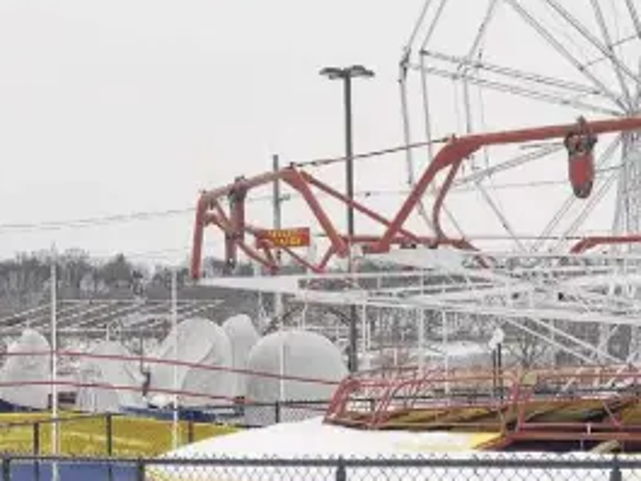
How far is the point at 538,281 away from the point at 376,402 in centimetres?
397

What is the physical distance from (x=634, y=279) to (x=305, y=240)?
13.6ft

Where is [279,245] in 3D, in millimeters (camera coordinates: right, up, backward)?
(-480, -56, -16753)

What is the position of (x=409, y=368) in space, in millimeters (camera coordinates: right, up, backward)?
(1394, -1987, -21907)

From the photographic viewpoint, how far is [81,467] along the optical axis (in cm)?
2088

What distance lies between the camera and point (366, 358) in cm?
6287

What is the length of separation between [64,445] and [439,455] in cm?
1262

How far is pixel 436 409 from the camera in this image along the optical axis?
1759 centimetres

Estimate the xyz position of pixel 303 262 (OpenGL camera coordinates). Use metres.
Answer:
(-0.19, -0.25, -16.59)

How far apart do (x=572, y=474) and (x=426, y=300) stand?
4.00 metres

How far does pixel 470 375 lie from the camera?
718 inches

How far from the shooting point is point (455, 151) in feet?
44.3

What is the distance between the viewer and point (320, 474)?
14.2 m

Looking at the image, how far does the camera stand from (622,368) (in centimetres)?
1749

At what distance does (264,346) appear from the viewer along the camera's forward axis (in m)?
38.5

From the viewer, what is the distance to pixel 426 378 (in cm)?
1885

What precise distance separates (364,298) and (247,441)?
2144mm

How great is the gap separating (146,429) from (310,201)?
1124 centimetres
